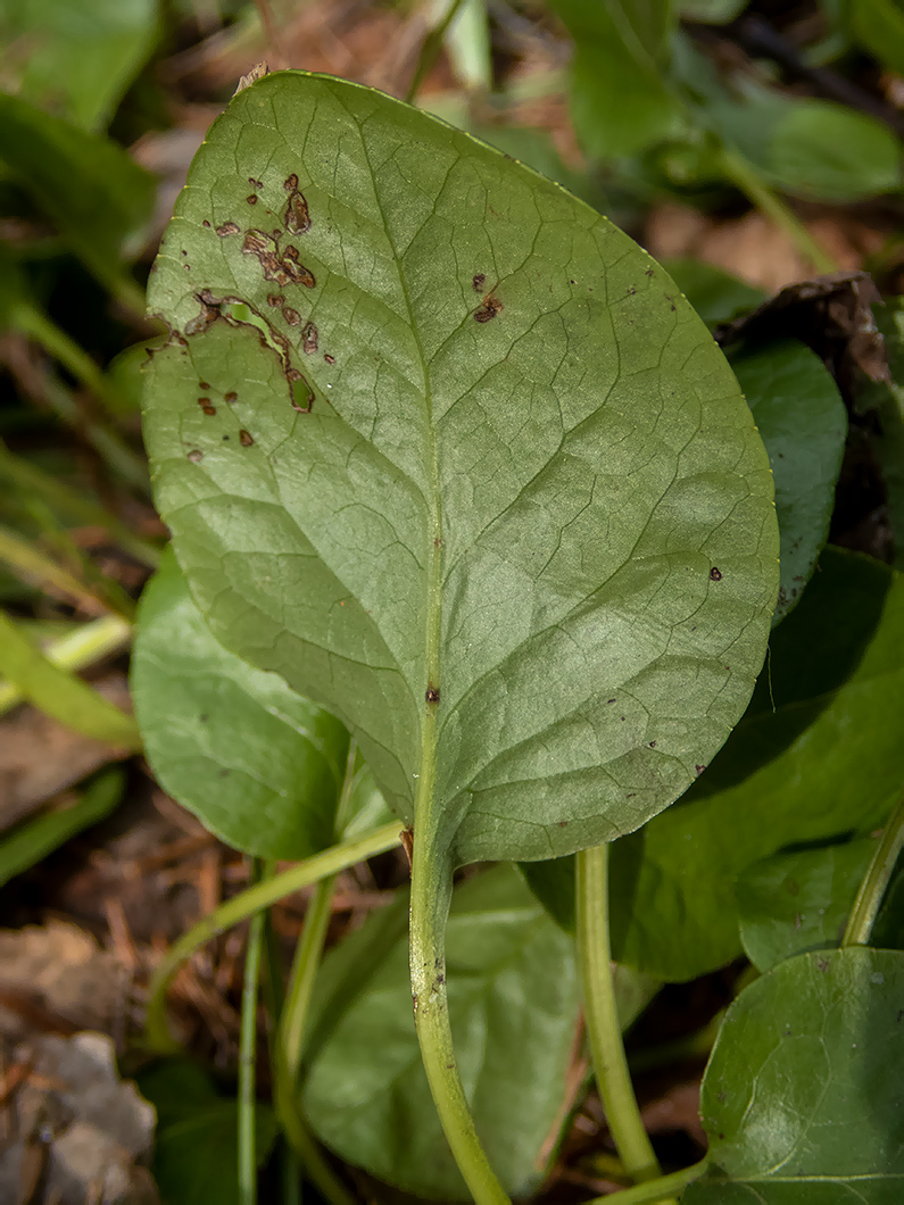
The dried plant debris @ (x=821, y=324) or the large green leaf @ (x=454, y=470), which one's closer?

The large green leaf

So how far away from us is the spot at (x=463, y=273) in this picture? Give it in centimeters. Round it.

9 centimeters

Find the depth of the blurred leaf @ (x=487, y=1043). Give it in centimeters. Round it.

13 centimeters

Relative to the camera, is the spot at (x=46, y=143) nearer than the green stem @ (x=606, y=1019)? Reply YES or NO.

NO

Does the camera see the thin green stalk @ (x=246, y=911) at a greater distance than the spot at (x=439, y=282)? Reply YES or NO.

YES

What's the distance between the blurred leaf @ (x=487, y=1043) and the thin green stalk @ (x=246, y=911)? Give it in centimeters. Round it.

3 centimeters

